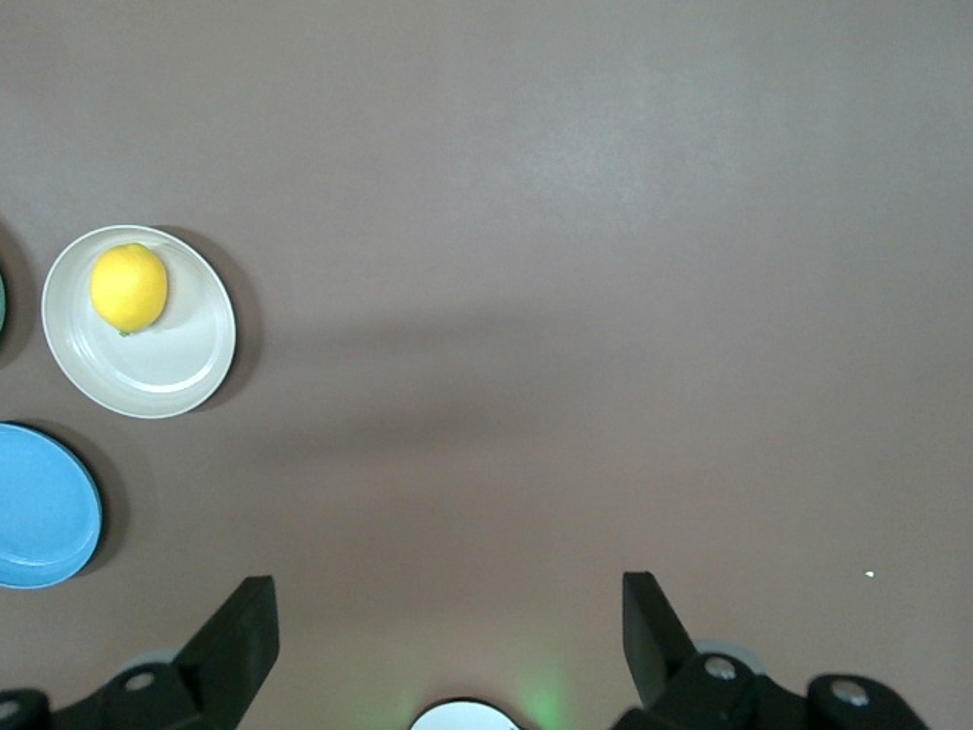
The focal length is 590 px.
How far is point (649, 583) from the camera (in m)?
0.141
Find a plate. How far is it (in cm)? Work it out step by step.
Pixel: (160, 371)
Opposite edges: (66, 248), (211, 393)
Span in pixels = sqrt((211 - 66)^2 + (393 - 248)^2) = 205 px
Real span ≈ 19.7 cm
Distance = focal length * real span / span in pixels = 590 * 19.7 / 205 = 56.7 cm
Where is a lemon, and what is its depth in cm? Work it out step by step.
Pixel: (129, 282)
Opposite edges: (116, 247), (142, 328)
Span in pixels = sqrt((142 - 116)^2 + (328 - 247)^2) = 85 px
Real span ≈ 7.8 cm
Distance = focal length * real span / span in pixels = 590 * 7.8 / 85 = 54.1 cm
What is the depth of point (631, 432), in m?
0.624
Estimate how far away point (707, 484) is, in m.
0.634
